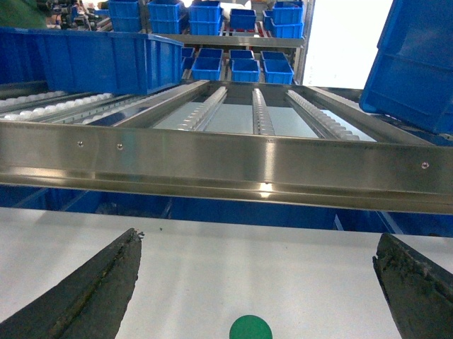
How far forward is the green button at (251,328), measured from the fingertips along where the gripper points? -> Something like 7.0 cm.
